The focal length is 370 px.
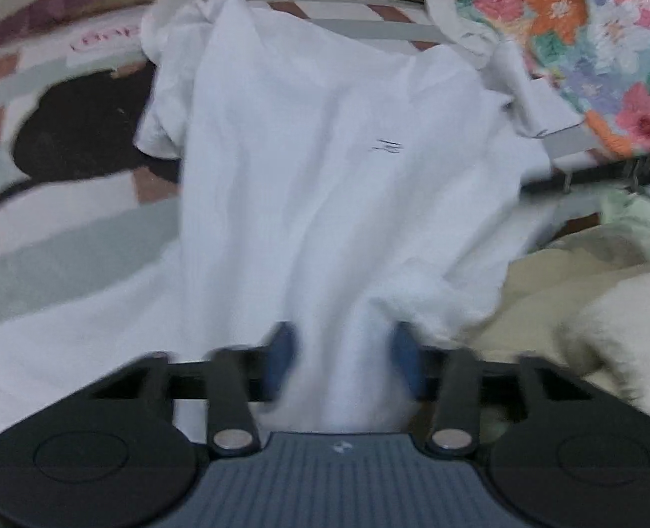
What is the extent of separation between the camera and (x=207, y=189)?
222 millimetres

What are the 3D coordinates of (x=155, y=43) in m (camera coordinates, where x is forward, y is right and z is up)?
(0.334, -0.193, 0.242)

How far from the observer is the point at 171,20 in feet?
1.154

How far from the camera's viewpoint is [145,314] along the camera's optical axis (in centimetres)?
21.6

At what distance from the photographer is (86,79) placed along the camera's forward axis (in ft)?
1.001

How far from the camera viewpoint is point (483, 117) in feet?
1.142

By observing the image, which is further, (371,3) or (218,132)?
(371,3)

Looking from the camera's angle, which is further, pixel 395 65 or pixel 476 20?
pixel 476 20

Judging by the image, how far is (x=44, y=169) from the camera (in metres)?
0.247

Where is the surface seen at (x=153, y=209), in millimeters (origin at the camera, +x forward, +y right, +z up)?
(257, -128, 39)

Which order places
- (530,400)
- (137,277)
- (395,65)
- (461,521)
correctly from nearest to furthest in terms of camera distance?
(461,521) < (530,400) < (137,277) < (395,65)

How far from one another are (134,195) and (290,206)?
0.426ft

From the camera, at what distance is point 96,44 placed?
337 millimetres

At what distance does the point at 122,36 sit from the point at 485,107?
444 millimetres

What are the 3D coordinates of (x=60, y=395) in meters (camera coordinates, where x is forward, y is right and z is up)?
(0.179, -0.164, -0.083)

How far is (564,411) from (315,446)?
0.052m

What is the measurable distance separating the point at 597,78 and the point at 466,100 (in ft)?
1.555

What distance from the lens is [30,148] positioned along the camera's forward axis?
0.826 ft

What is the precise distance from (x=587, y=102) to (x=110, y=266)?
0.774 metres

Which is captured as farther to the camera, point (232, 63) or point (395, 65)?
point (395, 65)

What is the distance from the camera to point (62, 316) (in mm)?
202

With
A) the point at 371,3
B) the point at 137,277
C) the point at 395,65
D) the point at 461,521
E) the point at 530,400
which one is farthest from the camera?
the point at 371,3

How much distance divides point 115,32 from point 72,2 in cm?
11.6
